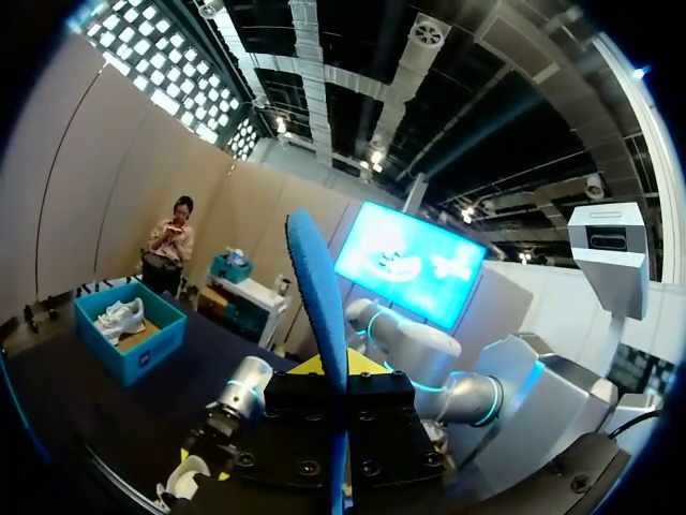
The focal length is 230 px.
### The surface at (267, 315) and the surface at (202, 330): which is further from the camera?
the surface at (267, 315)

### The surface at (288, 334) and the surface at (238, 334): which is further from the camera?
the surface at (288, 334)

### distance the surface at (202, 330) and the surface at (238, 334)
1.01 meters

